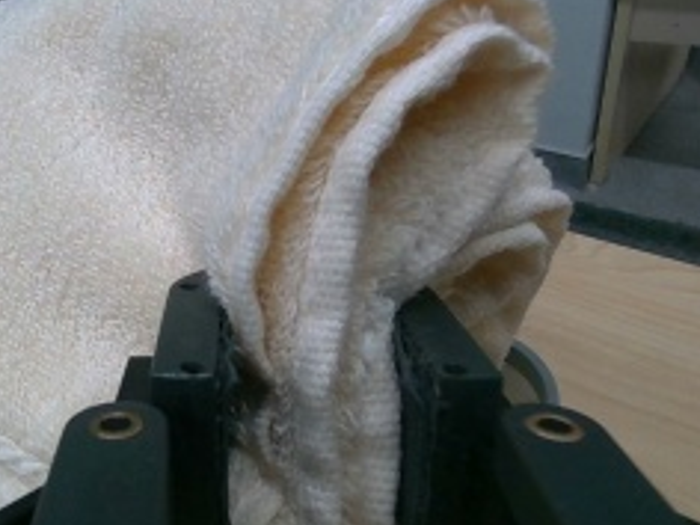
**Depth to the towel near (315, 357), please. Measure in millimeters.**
The towel near (315, 357) is at a depth of 74 mm.

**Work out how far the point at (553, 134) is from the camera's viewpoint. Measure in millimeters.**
The distance between the lens and the point at (553, 134) is 1461 mm.

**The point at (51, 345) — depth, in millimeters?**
The point at (51, 345) sits 85 mm from the camera.

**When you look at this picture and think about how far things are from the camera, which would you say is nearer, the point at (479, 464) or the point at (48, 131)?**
From the camera's viewpoint, the closer of the point at (479, 464) and the point at (48, 131) is the point at (479, 464).

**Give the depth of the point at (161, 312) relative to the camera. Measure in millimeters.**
The point at (161, 312) lies at roughly 85 mm from the camera.

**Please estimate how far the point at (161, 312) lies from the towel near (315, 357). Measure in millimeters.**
The Euclidean distance from the point at (161, 312) to the towel near (315, 357) measures 25 mm.

